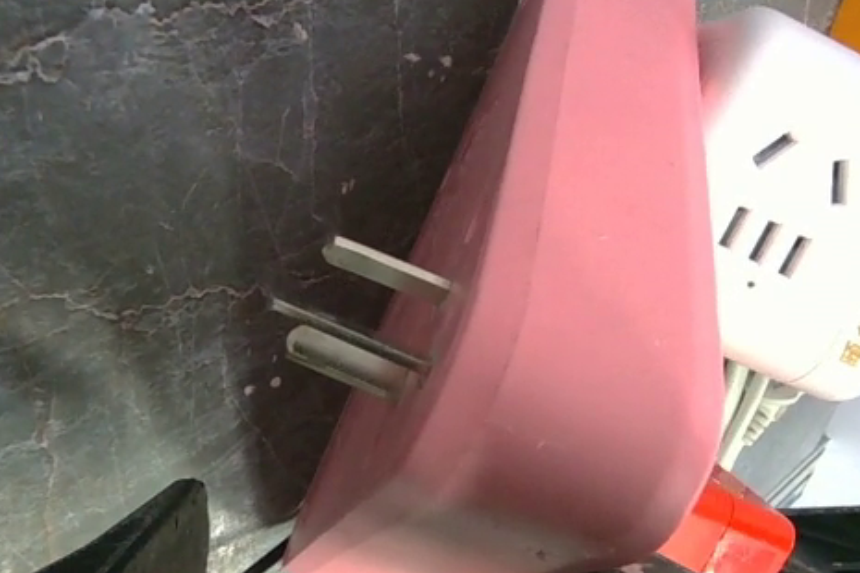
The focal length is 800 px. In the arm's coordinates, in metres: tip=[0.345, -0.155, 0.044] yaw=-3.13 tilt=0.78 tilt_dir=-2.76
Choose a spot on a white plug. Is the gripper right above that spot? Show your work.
White plug: pixel (857, 169)
Spot straight below the gripper: (240, 402)
Gap right in the image ~ 0.080 m
Gap up in the image ~ 0.053 m
Image right, in the arm's axes = (cos(yaw), sin(yaw)) = (cos(-3.13), sin(-3.13)) = (-1.000, -0.012)
Image up, in the arm's axes = (-sin(yaw), cos(yaw)) = (0.012, -1.000)
Move = gap right * image right + gap up * image up = 0.080 * (-1.000, -0.012) + 0.053 * (0.012, -1.000) = (-0.079, -0.054) m
New position = tip + move = (0.345, -0.155) + (-0.079, -0.054) = (0.266, -0.209) m
Length of the move = sqrt((-0.079)**2 + (-0.054)**2) = 0.096 m
Lined up (within 0.02 m)? 0.096 >= 0.02, so no
